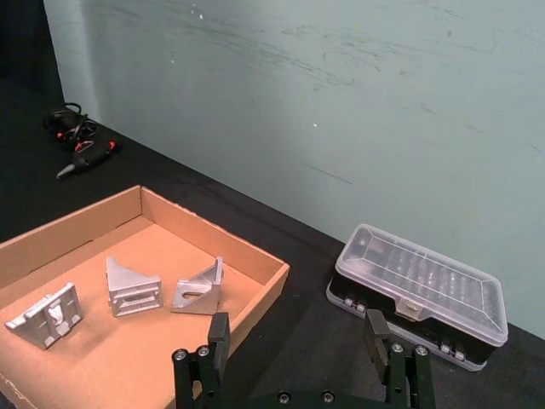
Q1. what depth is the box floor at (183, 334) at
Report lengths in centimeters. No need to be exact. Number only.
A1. 28

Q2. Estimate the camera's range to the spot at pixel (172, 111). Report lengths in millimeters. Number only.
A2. 873

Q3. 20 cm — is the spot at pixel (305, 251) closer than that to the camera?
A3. nope

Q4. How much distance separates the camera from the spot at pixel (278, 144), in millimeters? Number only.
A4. 738

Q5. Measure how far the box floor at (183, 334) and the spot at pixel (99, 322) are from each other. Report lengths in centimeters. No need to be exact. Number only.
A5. 7

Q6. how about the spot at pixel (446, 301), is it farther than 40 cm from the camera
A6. nope

